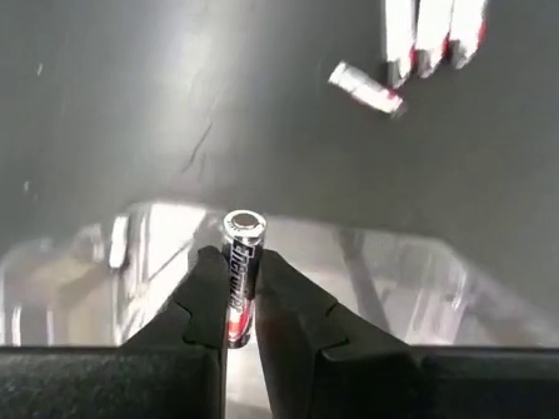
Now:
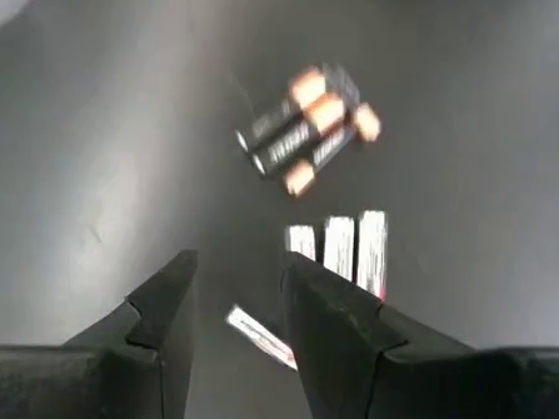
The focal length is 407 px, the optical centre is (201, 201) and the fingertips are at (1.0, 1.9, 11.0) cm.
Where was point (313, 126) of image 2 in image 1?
out of view
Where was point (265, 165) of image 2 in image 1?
out of view
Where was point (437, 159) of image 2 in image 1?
out of view
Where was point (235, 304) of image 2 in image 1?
[341, 60]
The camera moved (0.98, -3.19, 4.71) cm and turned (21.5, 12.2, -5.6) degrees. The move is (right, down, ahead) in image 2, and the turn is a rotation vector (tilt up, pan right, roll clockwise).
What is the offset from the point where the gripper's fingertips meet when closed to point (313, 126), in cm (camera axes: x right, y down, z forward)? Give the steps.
In image 1: out of view, so can't triangulate
Depth ≈ 19.1 cm
Right of the camera = (x − centre x) × depth ÷ focal length = (313 − 201) × 19.1 ÷ 407 = 5.3 cm
Down from the camera = (y − centre y) × depth ÷ focal length = (126 − 201) × 19.1 ÷ 407 = -3.5 cm
Offset = (right, down, depth) − fingertips = (5.3, -3.5, 19.1) − (1.0, 1.9, 11.0) = (4.3, -5.4, 8.1) cm
If I closed now, would that point be between the fingertips? no
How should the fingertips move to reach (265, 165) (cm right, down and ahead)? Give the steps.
In image 1: out of view, so can't triangulate
Depth ≈ 19.4 cm
Right of the camera = (x − centre x) × depth ÷ focal length = (265 − 201) × 19.4 ÷ 407 = 3.1 cm
Down from the camera = (y − centre y) × depth ÷ focal length = (165 − 201) × 19.4 ÷ 407 = -1.7 cm
Offset = (right, down, depth) − fingertips = (3.1, -1.7, 19.4) − (1.0, 1.9, 11.0) = (2.1, -3.6, 8.4) cm
If I closed now, would that point be between the fingertips? no
